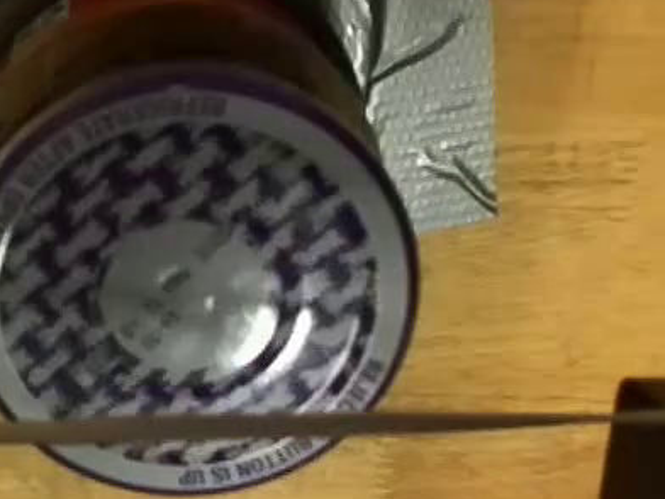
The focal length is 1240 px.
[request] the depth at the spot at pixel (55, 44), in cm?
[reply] 20.0cm.
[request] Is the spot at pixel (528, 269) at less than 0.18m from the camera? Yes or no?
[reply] No.
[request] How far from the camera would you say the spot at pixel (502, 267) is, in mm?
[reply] I'd say 338mm.
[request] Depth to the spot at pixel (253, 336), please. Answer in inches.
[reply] It's 7.5in away.
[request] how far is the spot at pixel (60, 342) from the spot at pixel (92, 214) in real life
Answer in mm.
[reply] approx 22mm
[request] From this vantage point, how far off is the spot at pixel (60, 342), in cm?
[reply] I'd estimate 18.7cm.
